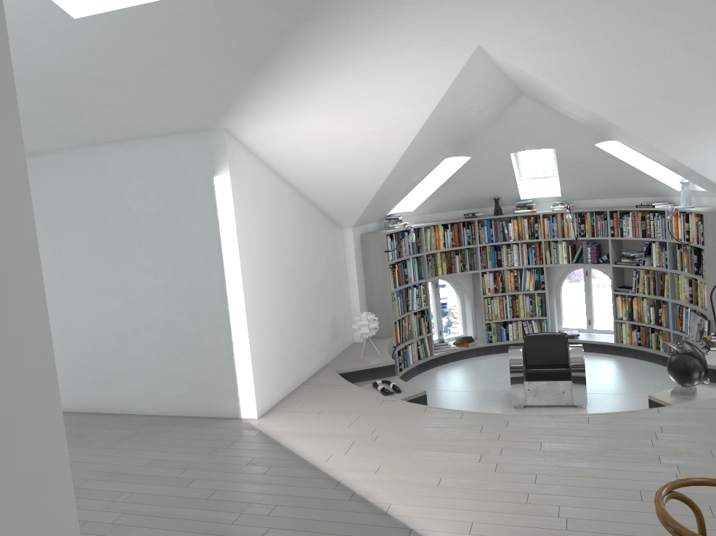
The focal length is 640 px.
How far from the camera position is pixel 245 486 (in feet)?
15.0

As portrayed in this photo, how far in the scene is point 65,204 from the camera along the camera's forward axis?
6.22m

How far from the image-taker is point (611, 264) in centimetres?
882

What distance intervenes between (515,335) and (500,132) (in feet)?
10.5

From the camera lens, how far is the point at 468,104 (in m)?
5.78

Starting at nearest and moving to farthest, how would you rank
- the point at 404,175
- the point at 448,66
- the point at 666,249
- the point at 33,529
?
the point at 33,529, the point at 448,66, the point at 404,175, the point at 666,249

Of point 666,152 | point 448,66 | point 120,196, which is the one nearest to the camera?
point 448,66

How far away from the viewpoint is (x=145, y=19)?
4082 mm

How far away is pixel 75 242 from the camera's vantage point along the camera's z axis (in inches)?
246

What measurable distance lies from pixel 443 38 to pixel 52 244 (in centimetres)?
438

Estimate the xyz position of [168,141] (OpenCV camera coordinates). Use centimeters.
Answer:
(-169, -113, 574)

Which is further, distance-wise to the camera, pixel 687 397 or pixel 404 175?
pixel 404 175

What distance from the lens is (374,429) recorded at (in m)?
5.38

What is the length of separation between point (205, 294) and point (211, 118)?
158 centimetres

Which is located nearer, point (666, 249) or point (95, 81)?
point (95, 81)

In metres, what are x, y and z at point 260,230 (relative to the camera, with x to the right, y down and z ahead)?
(-0.92, -0.36, 6.07)

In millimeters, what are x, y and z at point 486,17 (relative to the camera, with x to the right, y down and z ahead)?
(793, -1545, 3904)

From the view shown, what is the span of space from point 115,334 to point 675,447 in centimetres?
491

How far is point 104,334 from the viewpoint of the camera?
20.7 ft

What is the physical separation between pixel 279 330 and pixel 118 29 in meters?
3.17

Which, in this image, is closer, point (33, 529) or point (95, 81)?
point (33, 529)

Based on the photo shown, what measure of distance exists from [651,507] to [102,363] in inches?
195

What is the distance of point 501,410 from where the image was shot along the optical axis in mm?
7395
